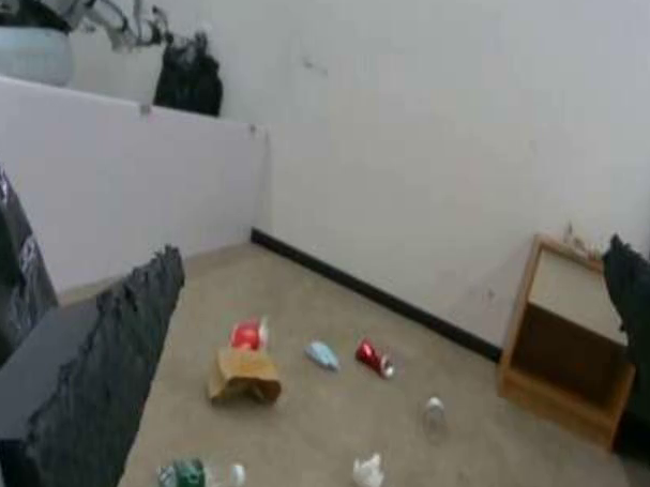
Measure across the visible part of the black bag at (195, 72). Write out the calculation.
Real size ≈ 26.3 cm
Edge pixels: (162, 66), (218, 77)
Size in the image = √((218 - 162)² + (77 - 66)²) = 57 px
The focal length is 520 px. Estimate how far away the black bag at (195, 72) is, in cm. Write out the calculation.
Depth = focal length · real size / size in the image = 520 · 26.3 / 57 = 239.9 cm
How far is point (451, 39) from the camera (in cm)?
210.4
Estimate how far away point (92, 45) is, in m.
2.512
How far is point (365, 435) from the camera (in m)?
1.317
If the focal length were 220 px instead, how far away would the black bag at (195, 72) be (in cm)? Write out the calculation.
Depth = focal length · real size / size in the image = 220 · 26.3 / 57 = 101.5 cm
